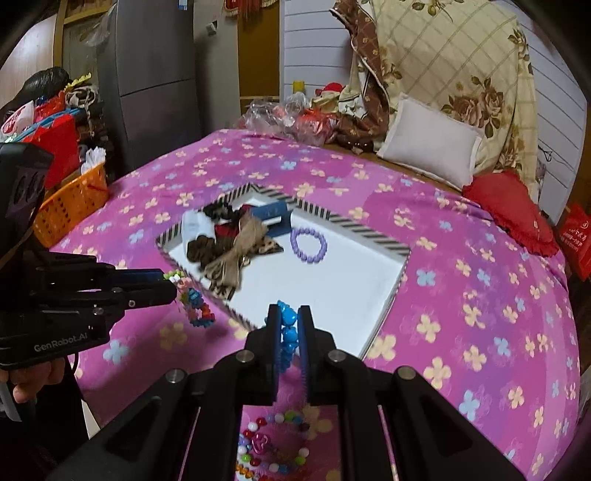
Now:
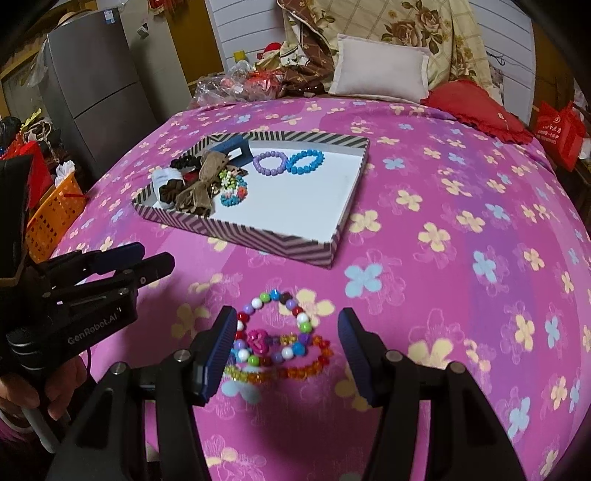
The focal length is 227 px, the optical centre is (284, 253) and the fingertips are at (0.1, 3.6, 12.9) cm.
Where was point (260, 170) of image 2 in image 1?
[296, 252]
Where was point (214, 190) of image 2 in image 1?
[245, 261]
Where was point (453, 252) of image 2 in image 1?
[448, 390]
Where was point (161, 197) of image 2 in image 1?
[189, 254]
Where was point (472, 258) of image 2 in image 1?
[462, 398]
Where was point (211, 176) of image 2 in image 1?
[246, 247]
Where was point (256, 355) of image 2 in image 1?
[252, 454]
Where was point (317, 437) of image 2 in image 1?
out of view
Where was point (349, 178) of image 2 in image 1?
[381, 289]
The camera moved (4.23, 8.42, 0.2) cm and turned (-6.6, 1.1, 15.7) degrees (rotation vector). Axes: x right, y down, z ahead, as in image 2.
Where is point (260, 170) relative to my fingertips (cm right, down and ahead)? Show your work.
Same point in image 1: (296, 252)
Lens distortion: too large to triangulate
Estimated depth: about 33.4 cm
Right of the camera: about -3.8 cm
Down from the camera: about -12.8 cm
From the fingertips = (right, down, depth) - fingertips = (-3.8, -12.8, 33.4) - (0.1, 3.6, 12.9) = (-3.9, -16.4, 20.5) cm
If I closed now, would that point be between the fingertips? no
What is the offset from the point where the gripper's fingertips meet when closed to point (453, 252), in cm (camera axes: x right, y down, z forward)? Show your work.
Same point in image 1: (448, 390)
Lens distortion: too large to triangulate
Estimated depth: about 19.4 cm
Right of the camera: about 18.2 cm
Down from the camera: about -0.1 cm
From the fingertips = (right, down, depth) - fingertips = (18.2, -0.1, 19.4) - (0.1, 3.6, 12.9) = (18.1, -3.7, 6.5) cm
If I closed now, would that point be between the fingertips? no
